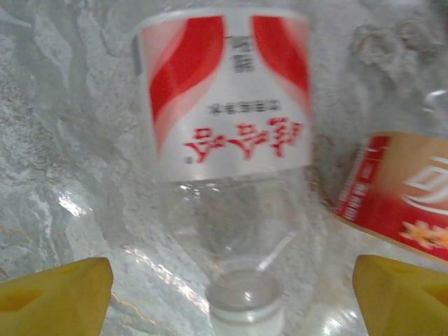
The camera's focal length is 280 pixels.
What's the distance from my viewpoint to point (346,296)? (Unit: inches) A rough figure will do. 7
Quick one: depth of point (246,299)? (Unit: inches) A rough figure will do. 6
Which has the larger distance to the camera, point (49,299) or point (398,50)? point (398,50)
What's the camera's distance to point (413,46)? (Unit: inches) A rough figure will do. 6
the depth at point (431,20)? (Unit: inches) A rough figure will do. 6
